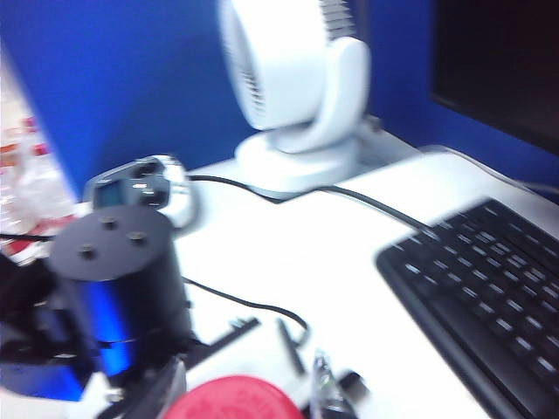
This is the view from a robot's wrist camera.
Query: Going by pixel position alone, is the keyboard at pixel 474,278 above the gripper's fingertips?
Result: yes
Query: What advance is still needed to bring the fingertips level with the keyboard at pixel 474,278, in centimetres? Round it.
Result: approx. 21 cm
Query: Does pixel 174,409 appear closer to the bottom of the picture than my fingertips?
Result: yes
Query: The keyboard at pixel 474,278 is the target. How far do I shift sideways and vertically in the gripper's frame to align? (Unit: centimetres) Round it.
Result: right: 17 cm; down: 16 cm
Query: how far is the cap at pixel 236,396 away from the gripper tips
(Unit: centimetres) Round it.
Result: approx. 1 cm
